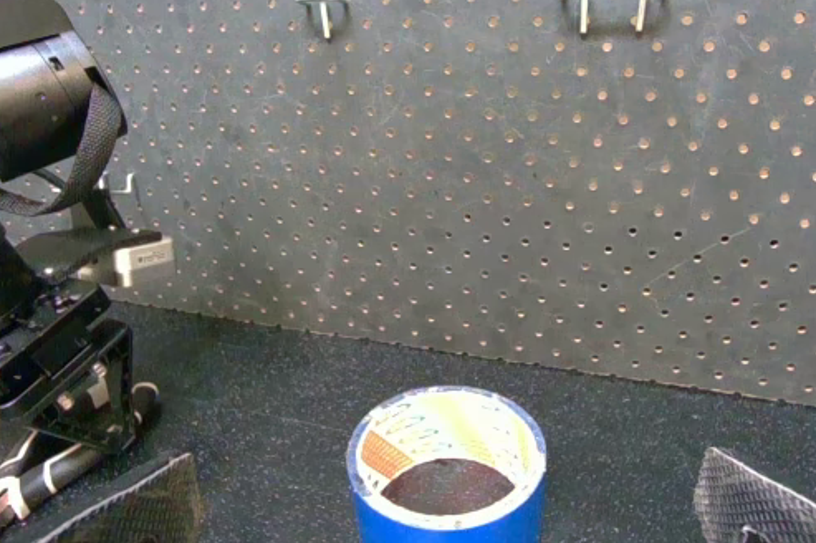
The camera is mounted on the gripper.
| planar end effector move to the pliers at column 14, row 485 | 23.4 centimeters left; 15.2 centimeters down |
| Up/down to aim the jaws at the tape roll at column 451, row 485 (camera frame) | down |
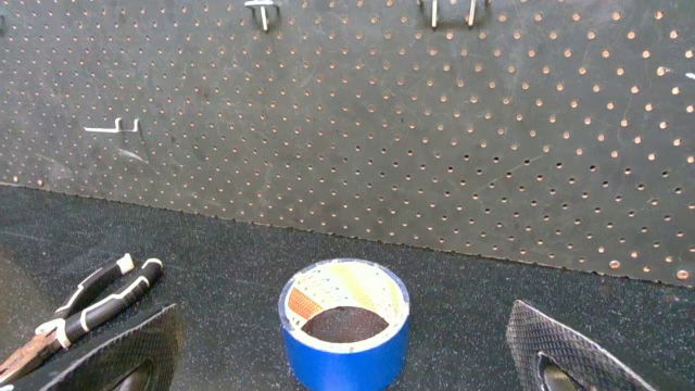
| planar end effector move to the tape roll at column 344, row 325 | 0.4 centimeters left; 16.1 centimeters down |
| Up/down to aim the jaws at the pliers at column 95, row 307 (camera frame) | down |
